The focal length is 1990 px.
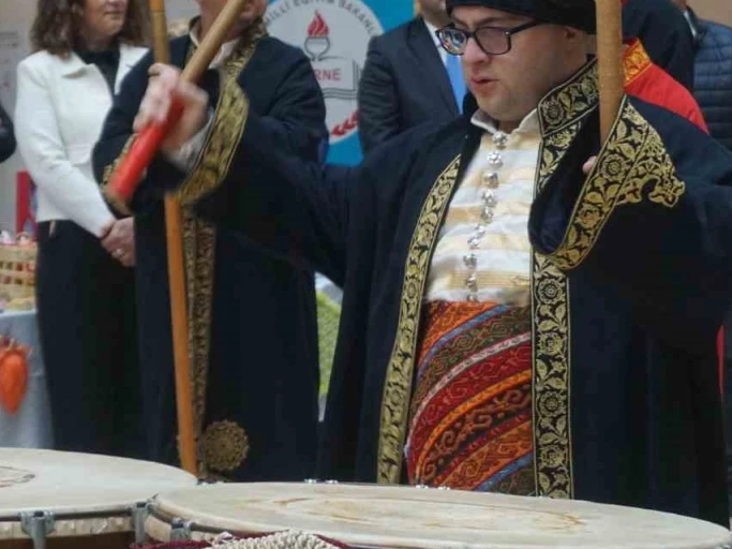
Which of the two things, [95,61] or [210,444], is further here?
[95,61]

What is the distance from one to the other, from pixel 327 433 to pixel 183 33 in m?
2.44

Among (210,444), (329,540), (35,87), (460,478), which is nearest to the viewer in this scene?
(329,540)

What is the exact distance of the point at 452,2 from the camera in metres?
2.89

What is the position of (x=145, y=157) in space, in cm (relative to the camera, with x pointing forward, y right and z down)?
(285, -31, -17)

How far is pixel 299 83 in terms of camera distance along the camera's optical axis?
4900 mm

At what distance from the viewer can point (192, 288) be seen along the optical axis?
4785 mm

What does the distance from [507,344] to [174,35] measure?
3.25 meters

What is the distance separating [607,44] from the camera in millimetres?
2417

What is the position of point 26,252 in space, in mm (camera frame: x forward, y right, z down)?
(6187, -1043, -69)

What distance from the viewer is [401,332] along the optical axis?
116 inches

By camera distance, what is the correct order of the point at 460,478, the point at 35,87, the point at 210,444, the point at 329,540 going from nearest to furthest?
the point at 329,540, the point at 460,478, the point at 210,444, the point at 35,87

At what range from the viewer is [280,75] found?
4890 mm

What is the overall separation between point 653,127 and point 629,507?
0.52m

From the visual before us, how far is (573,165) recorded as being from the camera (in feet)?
8.77

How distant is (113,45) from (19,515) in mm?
3708

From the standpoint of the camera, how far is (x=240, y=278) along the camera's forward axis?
4829 millimetres

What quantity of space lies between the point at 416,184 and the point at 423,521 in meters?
0.89

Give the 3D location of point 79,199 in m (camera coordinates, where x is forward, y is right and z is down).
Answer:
(5.75, -0.82, -0.21)

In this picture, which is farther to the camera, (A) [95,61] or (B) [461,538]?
(A) [95,61]

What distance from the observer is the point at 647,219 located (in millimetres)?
2480

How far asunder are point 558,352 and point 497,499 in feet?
1.16

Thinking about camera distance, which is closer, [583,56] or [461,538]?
[461,538]
